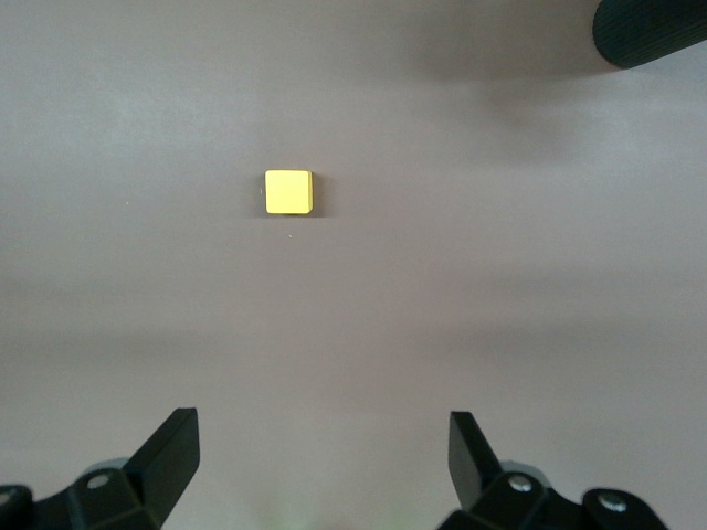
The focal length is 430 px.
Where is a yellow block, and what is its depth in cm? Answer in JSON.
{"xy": [288, 187], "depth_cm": 49.7}
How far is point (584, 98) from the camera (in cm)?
52.2
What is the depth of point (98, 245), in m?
0.557
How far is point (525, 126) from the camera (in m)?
0.529
